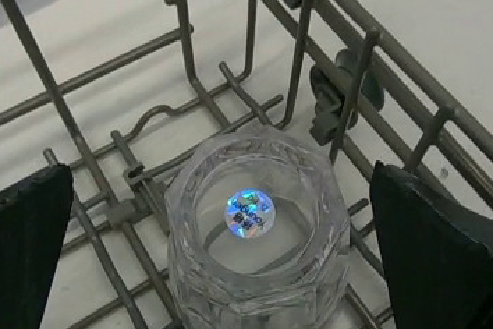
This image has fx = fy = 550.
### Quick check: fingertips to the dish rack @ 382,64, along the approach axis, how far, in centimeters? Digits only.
3.7

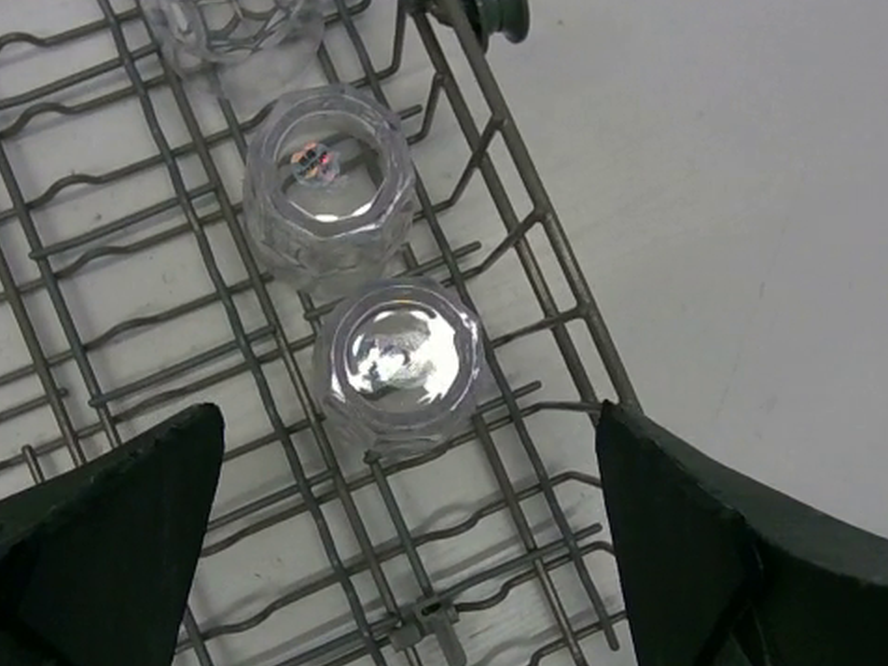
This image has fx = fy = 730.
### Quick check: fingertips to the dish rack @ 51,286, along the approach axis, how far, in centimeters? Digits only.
11.2

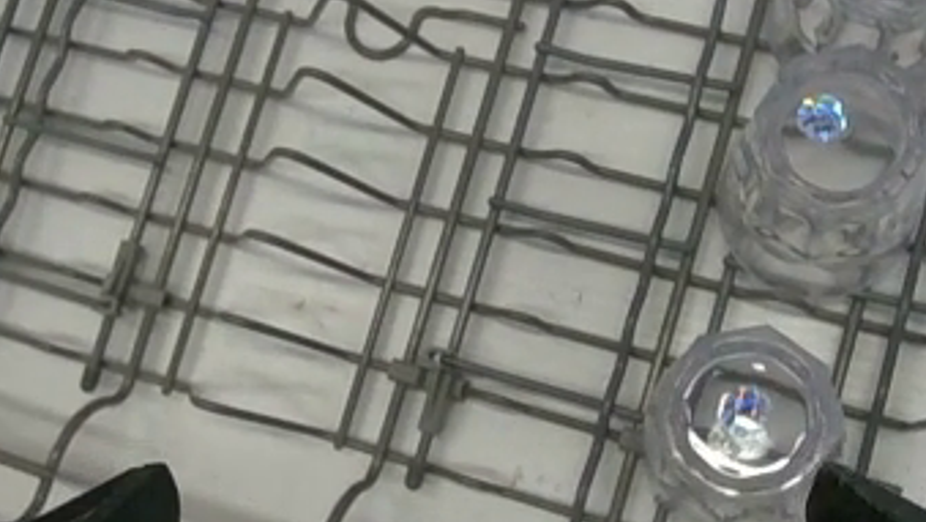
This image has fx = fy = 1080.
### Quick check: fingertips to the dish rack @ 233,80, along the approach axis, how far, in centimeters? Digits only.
25.1

